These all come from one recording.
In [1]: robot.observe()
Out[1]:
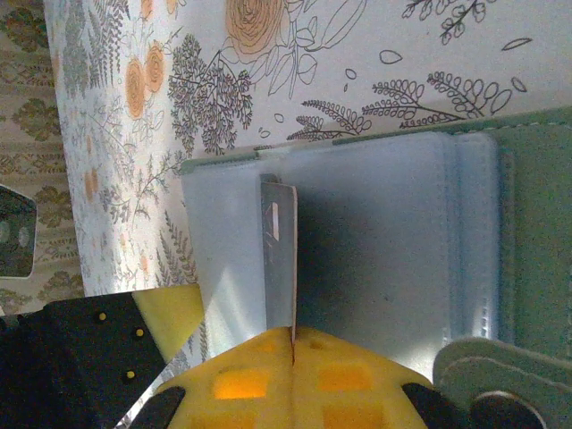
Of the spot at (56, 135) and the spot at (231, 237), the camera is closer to the spot at (231, 237).
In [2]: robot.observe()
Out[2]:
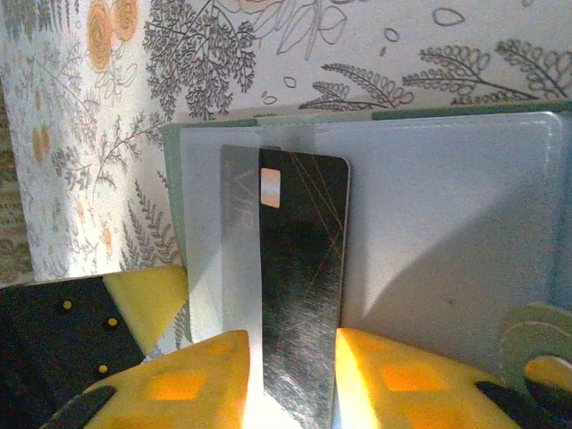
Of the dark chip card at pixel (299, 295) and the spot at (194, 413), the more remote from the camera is the dark chip card at pixel (299, 295).
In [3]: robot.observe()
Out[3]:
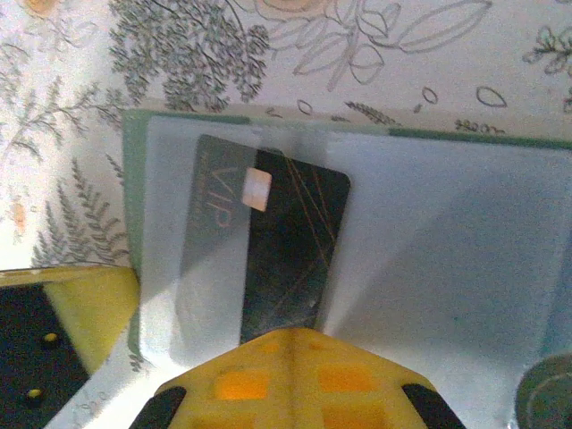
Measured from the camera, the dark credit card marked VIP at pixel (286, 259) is 9.9 centimeters away.
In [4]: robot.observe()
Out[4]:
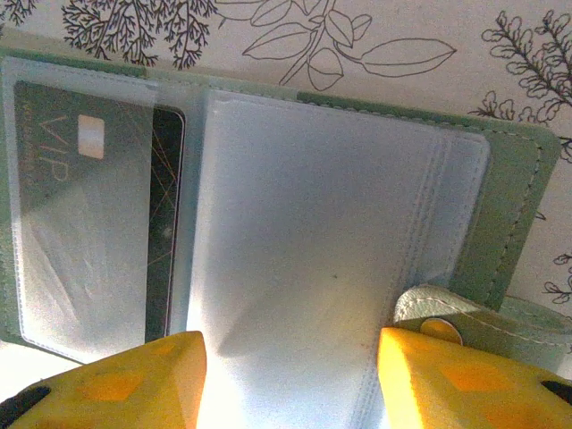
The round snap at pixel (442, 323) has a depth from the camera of 8.1 centimeters.
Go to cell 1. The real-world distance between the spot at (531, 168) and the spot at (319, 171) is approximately 5.1 centimeters.
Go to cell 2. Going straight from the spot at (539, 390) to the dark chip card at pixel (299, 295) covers 5.8 centimeters.
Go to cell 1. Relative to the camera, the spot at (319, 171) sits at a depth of 10.1 centimeters.
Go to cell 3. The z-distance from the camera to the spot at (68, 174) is 17.3 centimeters.
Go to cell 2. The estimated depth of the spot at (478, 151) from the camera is 6.3 centimeters.
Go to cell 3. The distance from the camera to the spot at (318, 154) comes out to 9.2 centimeters.
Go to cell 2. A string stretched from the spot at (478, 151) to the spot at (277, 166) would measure 5.3 centimeters.
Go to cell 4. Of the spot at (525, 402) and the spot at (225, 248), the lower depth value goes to the spot at (525, 402).
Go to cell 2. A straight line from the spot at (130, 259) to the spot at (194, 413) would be 18.7 centimeters long.
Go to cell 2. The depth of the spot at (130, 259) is 22.3 centimeters.
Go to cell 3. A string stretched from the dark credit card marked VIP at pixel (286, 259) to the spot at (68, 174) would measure 13.7 centimeters.
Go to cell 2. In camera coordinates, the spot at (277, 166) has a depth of 10.1 centimeters.
